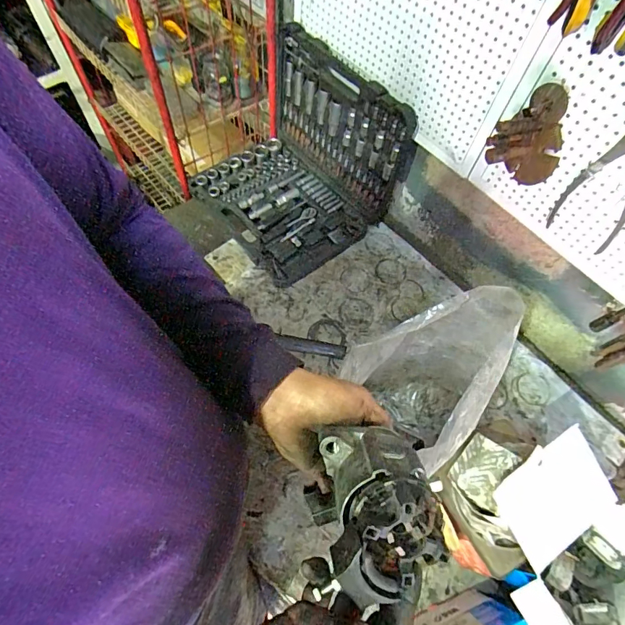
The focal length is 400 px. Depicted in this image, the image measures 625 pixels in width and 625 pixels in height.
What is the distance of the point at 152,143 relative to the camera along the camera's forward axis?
1.366 meters

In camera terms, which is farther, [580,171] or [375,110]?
[375,110]

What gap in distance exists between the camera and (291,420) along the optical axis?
1.149ft

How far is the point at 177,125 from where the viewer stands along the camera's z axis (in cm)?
101.2

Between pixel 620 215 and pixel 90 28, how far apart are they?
136.0 centimetres

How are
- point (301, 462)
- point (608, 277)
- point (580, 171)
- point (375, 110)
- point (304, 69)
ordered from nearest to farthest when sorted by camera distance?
point (301, 462)
point (580, 171)
point (608, 277)
point (375, 110)
point (304, 69)

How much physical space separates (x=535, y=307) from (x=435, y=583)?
559mm

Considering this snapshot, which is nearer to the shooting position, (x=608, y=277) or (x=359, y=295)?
(x=608, y=277)

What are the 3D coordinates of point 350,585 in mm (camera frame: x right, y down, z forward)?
(26, 184, 272)

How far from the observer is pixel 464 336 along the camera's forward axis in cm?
59.6

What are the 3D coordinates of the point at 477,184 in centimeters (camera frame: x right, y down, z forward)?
(30.3, -23.5, 74.6)

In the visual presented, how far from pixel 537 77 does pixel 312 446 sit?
0.582 meters

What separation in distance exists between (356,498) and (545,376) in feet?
2.341

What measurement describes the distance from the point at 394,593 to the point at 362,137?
31.97 inches

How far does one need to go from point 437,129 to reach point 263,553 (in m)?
0.798

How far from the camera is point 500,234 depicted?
81.0 cm

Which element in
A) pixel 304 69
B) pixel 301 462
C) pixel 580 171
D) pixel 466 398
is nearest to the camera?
pixel 301 462

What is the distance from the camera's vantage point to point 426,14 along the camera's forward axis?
2.065 ft

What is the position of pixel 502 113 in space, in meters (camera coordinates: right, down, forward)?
(0.297, -0.312, 0.633)

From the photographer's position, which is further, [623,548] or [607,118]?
[623,548]

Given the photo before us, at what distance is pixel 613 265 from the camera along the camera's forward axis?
2.037 feet

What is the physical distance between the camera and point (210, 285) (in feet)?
1.229

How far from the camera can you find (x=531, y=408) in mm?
819
